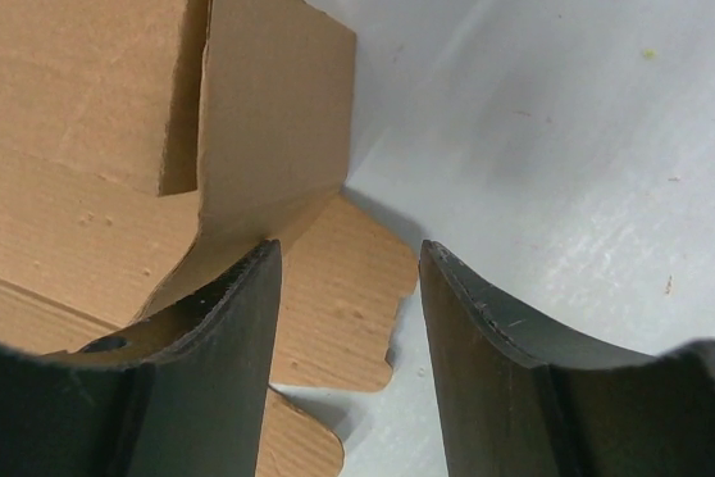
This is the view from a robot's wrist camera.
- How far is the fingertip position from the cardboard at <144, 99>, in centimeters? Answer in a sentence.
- The gap between the jaw tips and the cardboard at <144, 99> is about 7.5 cm.
